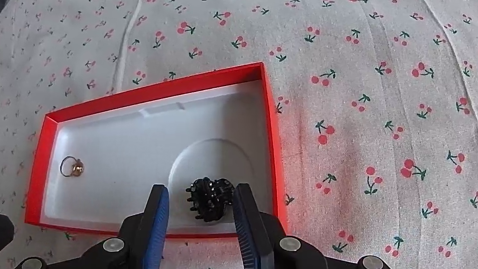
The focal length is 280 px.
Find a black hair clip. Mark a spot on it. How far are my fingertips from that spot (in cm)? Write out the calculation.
Where the fingertips would meet: pixel (204, 198), depth ≈ 12.9 cm
Black hair clip: pixel (209, 196), depth ≈ 13.4 cm
Ahead = object depth - fingertip depth = 13.4 - 12.9 = 0.5 cm
Right of the fingertips ≈ 0.3 cm
Down from the fingertips ≈ 0.0 cm
Total distance = √(ahead² + right² + down²) = √(0.5² + 0.3² + 0.0²) = 0.6 cm
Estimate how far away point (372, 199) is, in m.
0.138
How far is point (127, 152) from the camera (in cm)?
18.3
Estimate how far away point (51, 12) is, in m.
0.368
